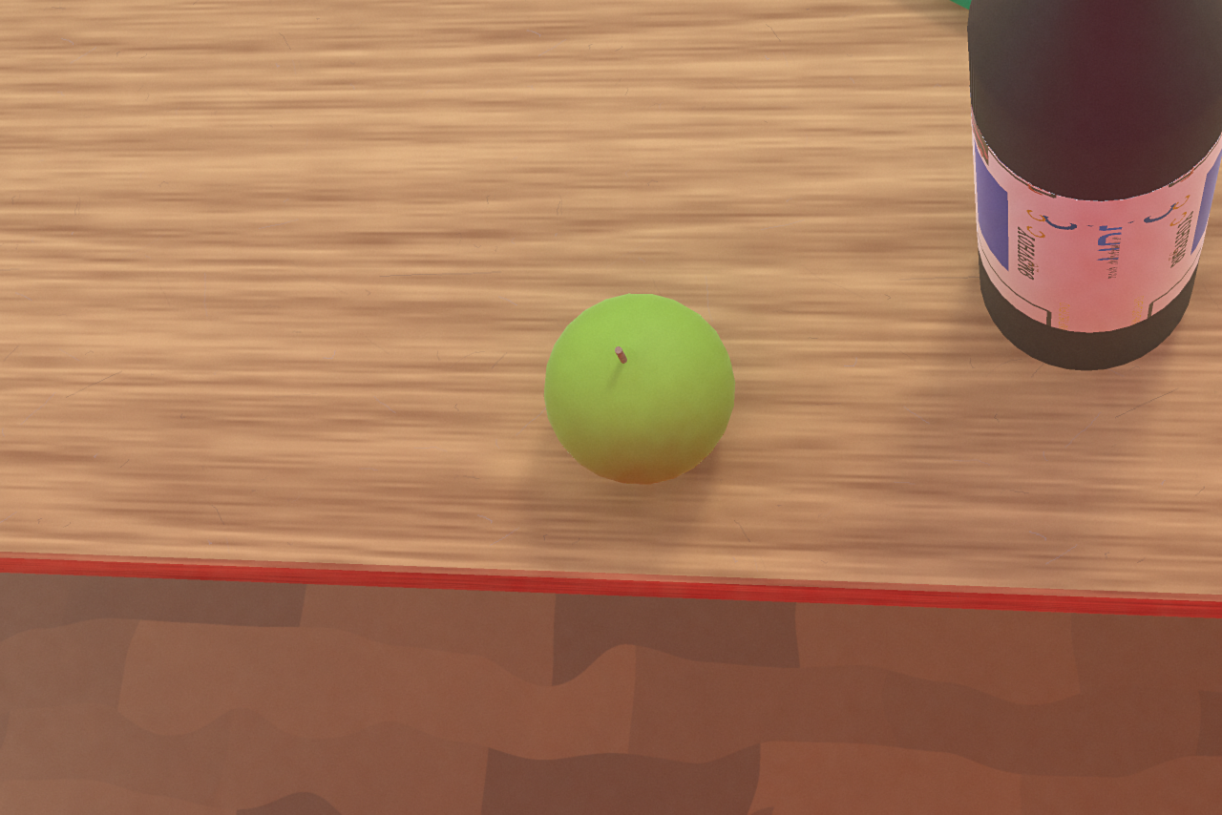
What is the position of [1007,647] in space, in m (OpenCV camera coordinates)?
(0.283, 0.171, 1.484)

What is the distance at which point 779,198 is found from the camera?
783 millimetres

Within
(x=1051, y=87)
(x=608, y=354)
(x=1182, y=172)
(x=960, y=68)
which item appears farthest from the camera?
(x=960, y=68)

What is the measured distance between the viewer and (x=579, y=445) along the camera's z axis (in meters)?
0.719

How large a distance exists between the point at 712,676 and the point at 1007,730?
8.43 inches

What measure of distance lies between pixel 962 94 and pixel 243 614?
3.141ft

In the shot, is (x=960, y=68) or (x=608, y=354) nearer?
(x=608, y=354)

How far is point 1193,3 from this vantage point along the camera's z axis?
1.774 feet

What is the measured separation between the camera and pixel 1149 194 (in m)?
0.599

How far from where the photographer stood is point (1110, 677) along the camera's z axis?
57.64 inches

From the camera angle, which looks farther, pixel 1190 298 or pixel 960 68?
pixel 960 68

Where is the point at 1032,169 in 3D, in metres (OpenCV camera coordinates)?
(0.121, -0.068, 0.596)

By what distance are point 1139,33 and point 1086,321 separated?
171mm

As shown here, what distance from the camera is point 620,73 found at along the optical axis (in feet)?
2.664

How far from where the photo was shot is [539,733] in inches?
60.13

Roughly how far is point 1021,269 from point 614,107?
0.201m

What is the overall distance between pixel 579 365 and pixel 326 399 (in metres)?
0.126

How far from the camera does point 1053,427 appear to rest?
736 mm

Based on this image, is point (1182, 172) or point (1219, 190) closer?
point (1182, 172)

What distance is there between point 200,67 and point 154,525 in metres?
0.193

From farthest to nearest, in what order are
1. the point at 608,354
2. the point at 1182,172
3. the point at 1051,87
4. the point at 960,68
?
1. the point at 960,68
2. the point at 608,354
3. the point at 1182,172
4. the point at 1051,87

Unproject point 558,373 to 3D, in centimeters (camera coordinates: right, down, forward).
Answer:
(-1.8, -1.2, 71.9)

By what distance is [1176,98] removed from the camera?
21.93 inches
